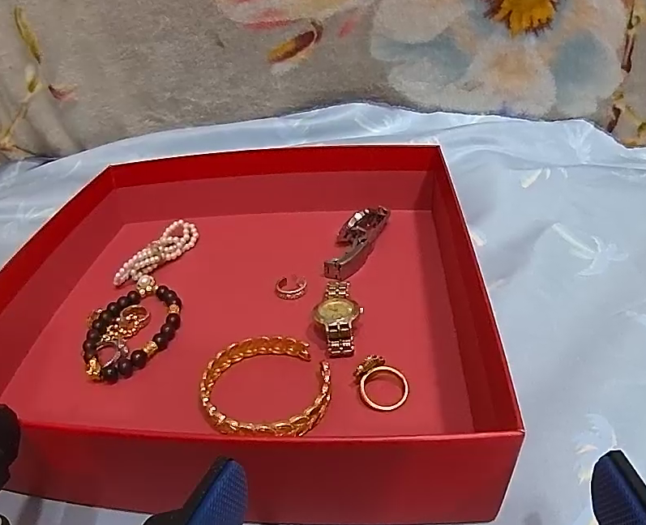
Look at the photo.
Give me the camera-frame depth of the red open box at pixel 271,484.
about 13.9cm
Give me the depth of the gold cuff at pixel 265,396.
about 20.9cm
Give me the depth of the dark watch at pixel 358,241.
about 29.6cm
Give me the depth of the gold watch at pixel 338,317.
about 22.9cm
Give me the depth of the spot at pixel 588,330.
about 21.6cm
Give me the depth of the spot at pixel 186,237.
about 32.0cm
